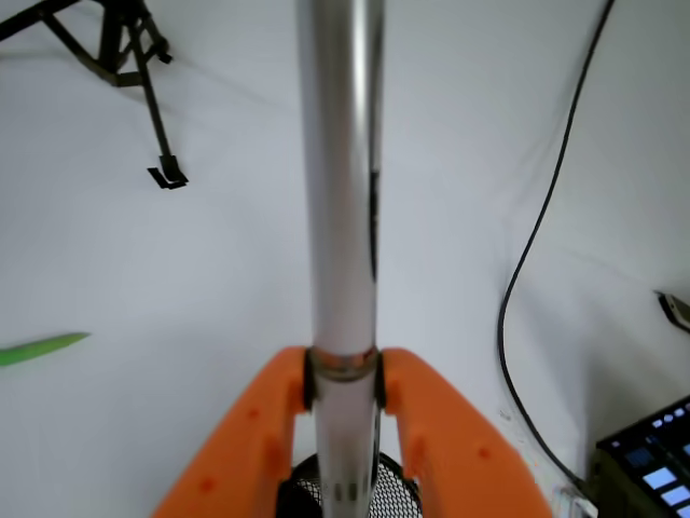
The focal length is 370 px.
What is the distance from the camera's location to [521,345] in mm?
449

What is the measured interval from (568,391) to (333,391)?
1.508 feet

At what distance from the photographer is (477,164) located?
0.514 meters

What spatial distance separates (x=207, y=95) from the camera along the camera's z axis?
380 millimetres

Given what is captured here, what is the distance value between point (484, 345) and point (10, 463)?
1.294ft

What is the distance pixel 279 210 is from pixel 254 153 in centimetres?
7.1

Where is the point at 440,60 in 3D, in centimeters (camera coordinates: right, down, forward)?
(9.2, -22.6, 40.7)

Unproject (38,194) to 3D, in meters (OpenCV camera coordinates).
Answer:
(-0.216, -0.048, 0.247)

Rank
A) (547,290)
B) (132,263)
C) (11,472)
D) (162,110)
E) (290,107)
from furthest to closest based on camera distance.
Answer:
(547,290) → (290,107) → (162,110) → (132,263) → (11,472)

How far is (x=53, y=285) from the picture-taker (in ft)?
0.741

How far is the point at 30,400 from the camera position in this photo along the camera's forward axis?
192mm

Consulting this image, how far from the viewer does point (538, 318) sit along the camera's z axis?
0.501m

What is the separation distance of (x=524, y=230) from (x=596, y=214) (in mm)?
118

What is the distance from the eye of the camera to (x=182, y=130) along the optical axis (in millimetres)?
341

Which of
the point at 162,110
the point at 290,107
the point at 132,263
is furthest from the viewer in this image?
the point at 290,107

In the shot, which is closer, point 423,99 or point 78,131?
point 78,131

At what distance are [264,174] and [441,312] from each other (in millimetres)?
237

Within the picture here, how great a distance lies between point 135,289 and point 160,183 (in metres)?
0.098

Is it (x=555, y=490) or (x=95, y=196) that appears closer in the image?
(x=95, y=196)

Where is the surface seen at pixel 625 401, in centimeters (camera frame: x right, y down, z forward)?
(36.4, 18.5, 49.7)

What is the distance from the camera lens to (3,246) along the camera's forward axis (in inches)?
8.71

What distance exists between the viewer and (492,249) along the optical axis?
1.742 ft

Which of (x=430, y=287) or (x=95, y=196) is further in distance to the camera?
(x=430, y=287)
